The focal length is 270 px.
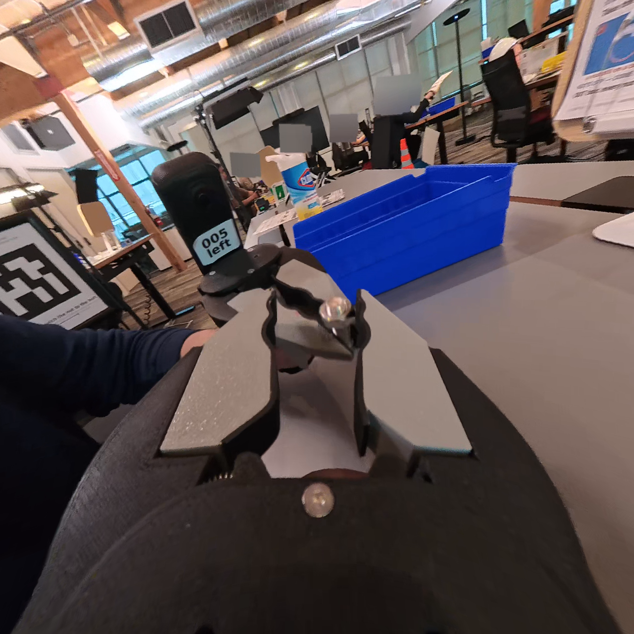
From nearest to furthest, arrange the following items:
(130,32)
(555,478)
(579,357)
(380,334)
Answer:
(380,334) → (555,478) → (579,357) → (130,32)

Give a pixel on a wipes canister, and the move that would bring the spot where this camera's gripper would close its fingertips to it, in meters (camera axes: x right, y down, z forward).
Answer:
(301, 192), offset (-0.044, -0.356, 0.637)

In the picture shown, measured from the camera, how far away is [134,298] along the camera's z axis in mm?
4552

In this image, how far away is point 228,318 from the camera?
0.178m

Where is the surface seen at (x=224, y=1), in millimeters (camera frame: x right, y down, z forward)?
(-1089, -3696, 3116)

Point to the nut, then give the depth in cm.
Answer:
(334,308), 13.5 cm

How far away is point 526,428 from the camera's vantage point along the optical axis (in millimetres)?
181

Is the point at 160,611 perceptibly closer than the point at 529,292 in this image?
Yes

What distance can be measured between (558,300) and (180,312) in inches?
129.59

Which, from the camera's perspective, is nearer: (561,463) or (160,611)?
(160,611)

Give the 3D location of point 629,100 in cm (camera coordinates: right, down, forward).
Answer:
(27.5, -19.0, 23.4)

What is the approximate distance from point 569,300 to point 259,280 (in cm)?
29.3

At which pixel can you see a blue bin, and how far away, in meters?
[394, 233], 0.338 meters

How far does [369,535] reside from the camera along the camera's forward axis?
0.045m

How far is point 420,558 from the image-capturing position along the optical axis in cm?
4.3

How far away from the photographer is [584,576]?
44 mm

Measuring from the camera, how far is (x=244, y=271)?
0.214 m

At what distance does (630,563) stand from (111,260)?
8.142 ft

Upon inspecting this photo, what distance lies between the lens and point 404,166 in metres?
3.193

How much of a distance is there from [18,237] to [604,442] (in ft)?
3.463
